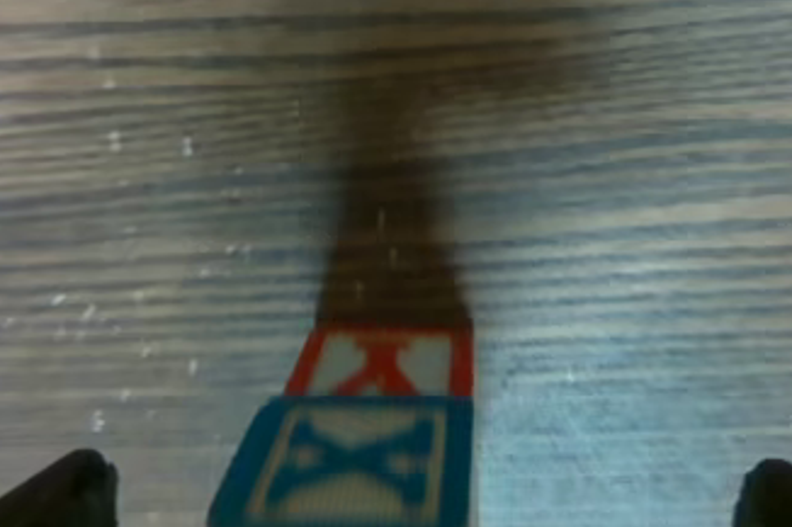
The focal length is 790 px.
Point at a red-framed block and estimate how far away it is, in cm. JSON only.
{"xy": [365, 360], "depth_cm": 13.3}
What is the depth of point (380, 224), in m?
0.139
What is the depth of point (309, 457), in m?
0.103
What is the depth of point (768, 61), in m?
0.126
